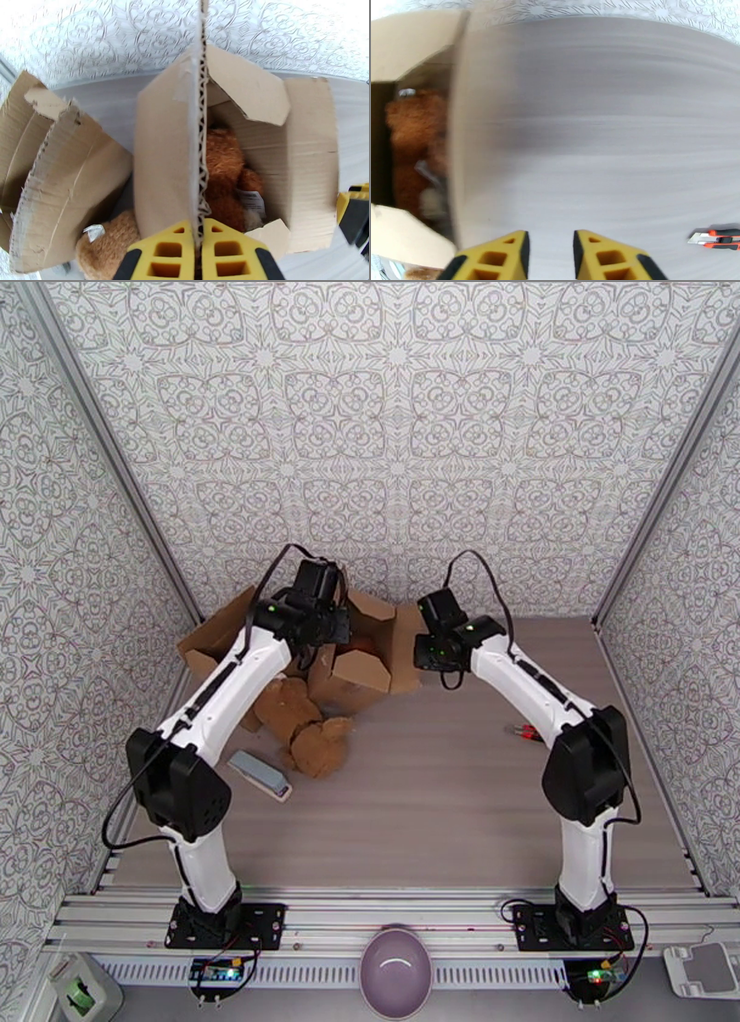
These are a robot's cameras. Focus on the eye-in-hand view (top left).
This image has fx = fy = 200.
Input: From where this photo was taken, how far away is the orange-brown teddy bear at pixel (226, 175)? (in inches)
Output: 8.6 in
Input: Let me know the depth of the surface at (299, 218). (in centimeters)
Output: 18.8 cm
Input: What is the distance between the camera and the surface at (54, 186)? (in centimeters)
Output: 14.6 cm
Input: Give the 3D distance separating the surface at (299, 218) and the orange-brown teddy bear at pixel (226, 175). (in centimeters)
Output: 10.6 cm
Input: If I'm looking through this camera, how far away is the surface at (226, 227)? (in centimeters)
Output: 7.8 cm
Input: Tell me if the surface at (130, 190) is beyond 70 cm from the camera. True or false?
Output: False
